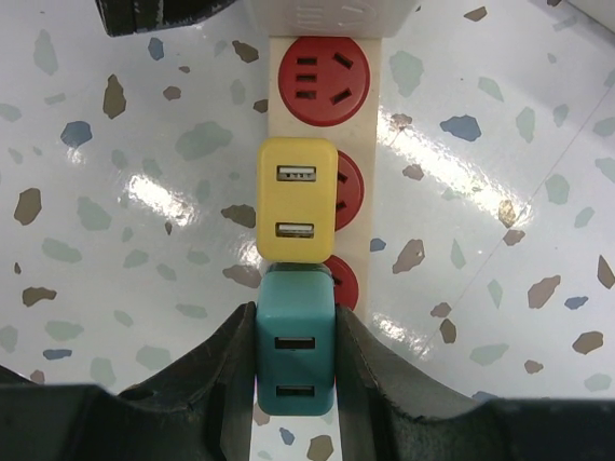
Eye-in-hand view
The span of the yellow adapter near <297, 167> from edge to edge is 25 mm.
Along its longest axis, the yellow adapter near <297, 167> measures 39 mm.
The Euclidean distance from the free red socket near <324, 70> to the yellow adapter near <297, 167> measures 60 mm.
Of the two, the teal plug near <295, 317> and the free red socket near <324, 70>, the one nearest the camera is the teal plug.
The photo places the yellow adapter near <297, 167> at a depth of 132 mm.
